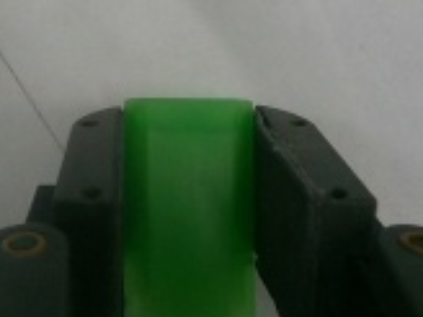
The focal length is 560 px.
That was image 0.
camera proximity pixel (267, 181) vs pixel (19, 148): Pixel (267, 181).
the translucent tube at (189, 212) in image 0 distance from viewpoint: 81 mm.
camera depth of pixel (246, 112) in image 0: 83 mm.
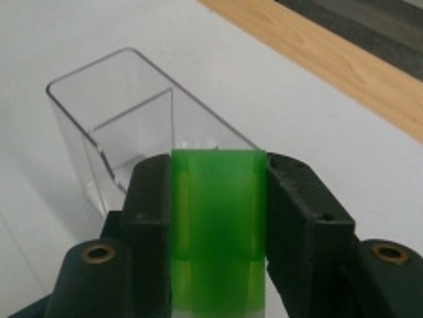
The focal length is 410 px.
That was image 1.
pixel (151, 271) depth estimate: 70 mm.
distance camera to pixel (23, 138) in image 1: 335 mm.
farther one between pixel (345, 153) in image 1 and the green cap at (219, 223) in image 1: Pixel (345, 153) in image 1.
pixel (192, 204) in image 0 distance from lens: 81 mm.
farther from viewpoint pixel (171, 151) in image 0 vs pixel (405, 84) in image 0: Pixel (405, 84) in image 0.
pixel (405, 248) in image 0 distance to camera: 71 mm.
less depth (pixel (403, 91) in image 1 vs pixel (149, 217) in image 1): Pixel (149, 217) in image 1.
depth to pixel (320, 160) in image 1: 333 mm.
